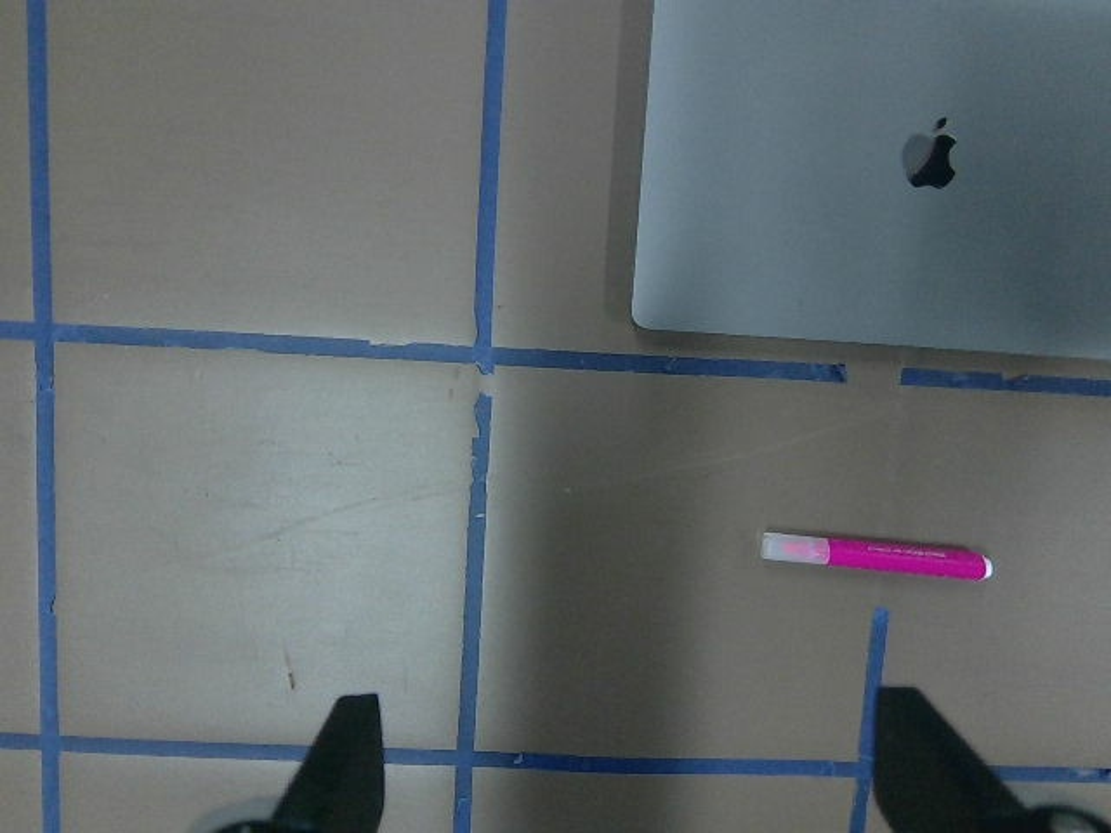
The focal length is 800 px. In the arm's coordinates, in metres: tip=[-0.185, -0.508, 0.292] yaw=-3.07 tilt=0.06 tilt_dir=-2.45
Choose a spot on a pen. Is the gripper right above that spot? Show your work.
Pen: pixel (877, 557)
Going straight down, the gripper lands at: (561, 478)
Gap right in the image ≈ 0.181 m
Gap up in the image ≈ -0.050 m
Image right, in the arm's axes = (cos(yaw), sin(yaw)) = (cos(-3.07), sin(-3.07)) = (-0.997, -0.072)
Image up, in the arm's axes = (-sin(yaw), cos(yaw)) = (0.072, -0.997)
Move = gap right × image right + gap up × image up = 0.181 × (-0.997, -0.072) + (-0.050) × (0.072, -0.997) = (-0.184, 0.037) m
Goal = tip + move = (-0.185, -0.508) + (-0.184, 0.037) = (-0.369, -0.471) m
Distance to move = √((-0.184)² + 0.037²) = 0.188 m
Lined up (within 0.02 m)? 0.188 ≥ 0.02, so no
